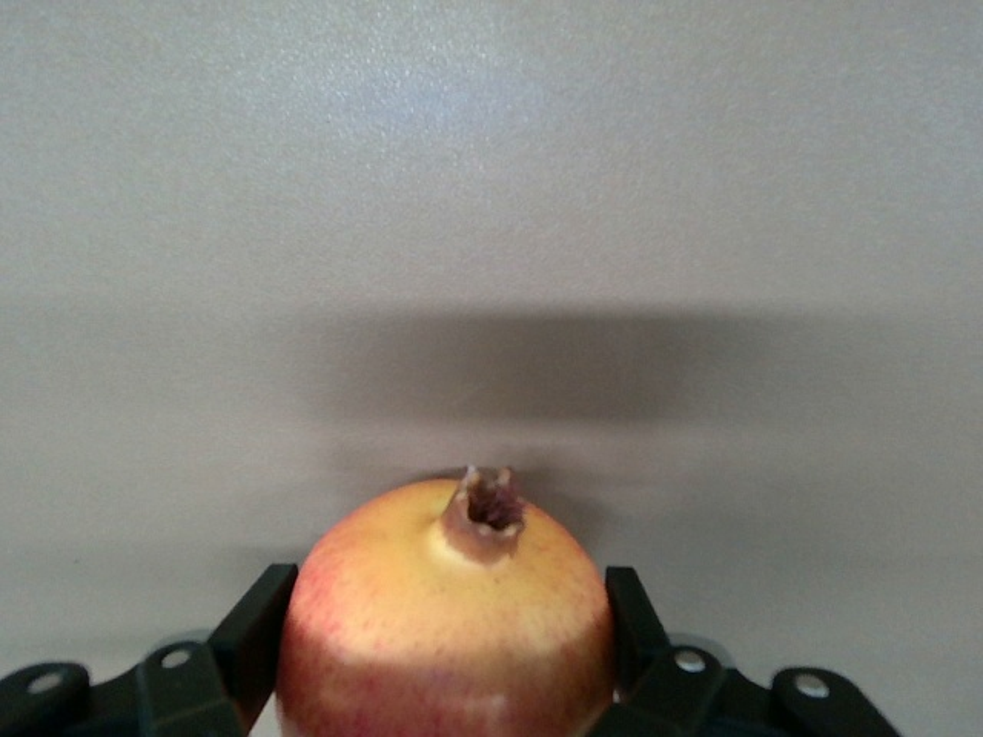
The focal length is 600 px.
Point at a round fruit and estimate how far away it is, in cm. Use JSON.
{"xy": [449, 613], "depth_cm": 11.1}
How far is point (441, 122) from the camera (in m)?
0.143
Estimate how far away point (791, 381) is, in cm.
15.5
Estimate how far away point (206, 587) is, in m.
0.177
